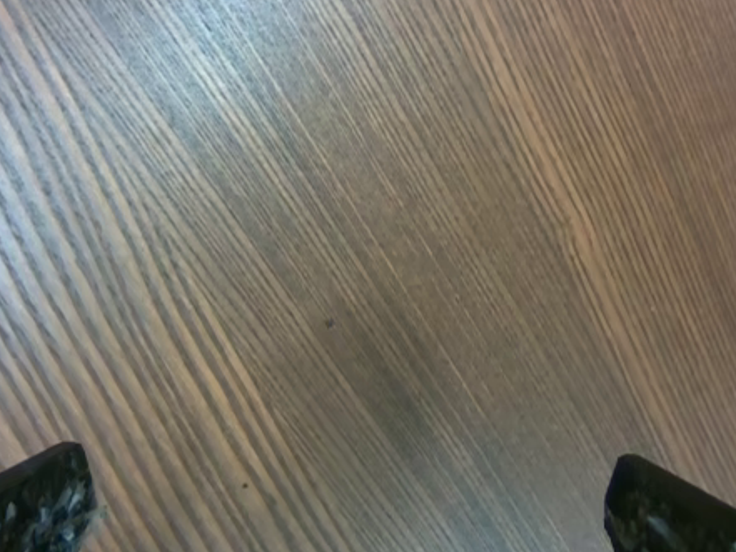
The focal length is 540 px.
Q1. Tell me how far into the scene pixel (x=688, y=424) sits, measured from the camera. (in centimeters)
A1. 21.8 centimeters.

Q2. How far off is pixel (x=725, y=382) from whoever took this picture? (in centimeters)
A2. 22.0 centimeters.

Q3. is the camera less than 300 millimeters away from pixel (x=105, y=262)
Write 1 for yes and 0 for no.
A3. 1

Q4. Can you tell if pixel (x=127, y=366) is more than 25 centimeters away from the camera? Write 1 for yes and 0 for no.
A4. 0

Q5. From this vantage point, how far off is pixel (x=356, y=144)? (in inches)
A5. 7.3 inches.

